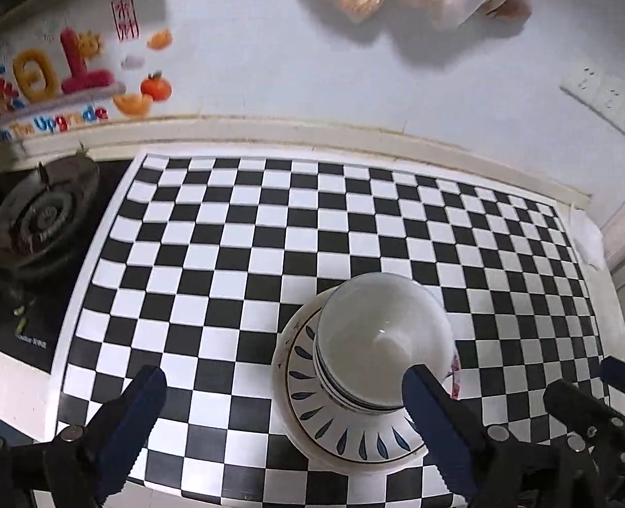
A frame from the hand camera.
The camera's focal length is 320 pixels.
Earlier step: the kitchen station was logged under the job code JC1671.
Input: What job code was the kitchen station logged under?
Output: JC1671
Input: Tell me the distance between the leaf-patterned plate @ x=332, y=433 and the checkered mat @ x=230, y=248.
Output: about 25.6 cm
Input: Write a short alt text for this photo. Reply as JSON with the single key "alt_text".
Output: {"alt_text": "Stacked white bowls on a leaf-patterned plate, on a black and white checkered surface beside a stove burner"}
Input: Please tell me the depth of the spot at x=481, y=315 as seen from the camera.
Output: about 37.8 cm
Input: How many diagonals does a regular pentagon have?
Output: A regular pentagon has five diagonals.
Input: Does the spot at x=238, y=497 lie farther from the camera than the spot at x=211, y=143? Return a boolean.
Output: false
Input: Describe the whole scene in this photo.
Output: A black and white checkered surface sits against a pale wall, with white bowls stacked on a patterned plate. A dark stove burner is on the left, and colourful stickers decorate the wall above it. Dark gripper parts show along the bottom and right edges.
Input: Which sits closer to the camera, the leaf-patterned plate @ x=332, y=433 or the checkered mat @ x=230, y=248, in this frame?
Output: the leaf-patterned plate
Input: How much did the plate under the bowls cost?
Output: Can't tell from the photo.
